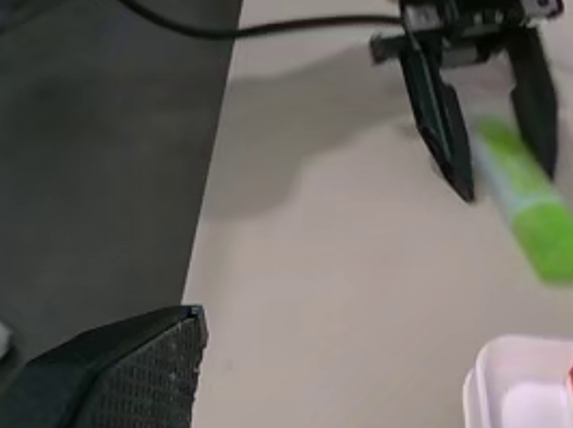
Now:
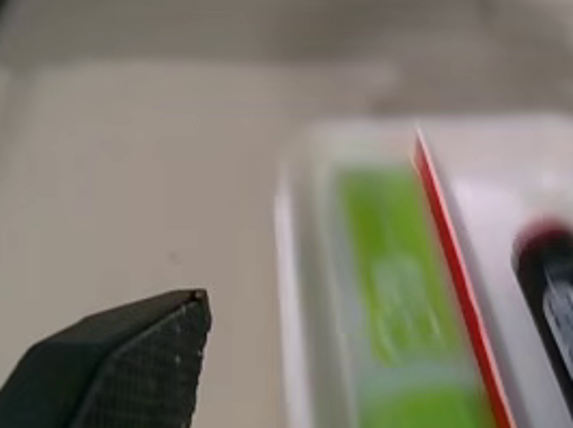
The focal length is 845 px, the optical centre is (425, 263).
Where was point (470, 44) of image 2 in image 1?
out of view
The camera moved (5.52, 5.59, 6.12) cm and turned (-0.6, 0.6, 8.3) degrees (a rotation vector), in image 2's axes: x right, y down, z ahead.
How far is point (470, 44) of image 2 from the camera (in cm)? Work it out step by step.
Same point in image 1: out of view, so can't triangulate
Depth ≈ 31.3 cm
